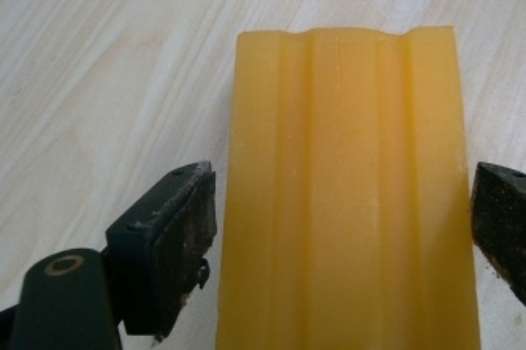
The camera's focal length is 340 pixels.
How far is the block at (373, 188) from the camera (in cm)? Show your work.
True span: about 7.0 cm
Endpoints: (227, 188), (468, 188)
Span in pixels = 468 - 227 = 241 px
Depth = focal length * true span / span in pixels = 340 * 7.0 / 241 = 9.9 cm
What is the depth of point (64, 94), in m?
0.147
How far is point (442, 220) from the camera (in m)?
0.095
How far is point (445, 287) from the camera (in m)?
0.091
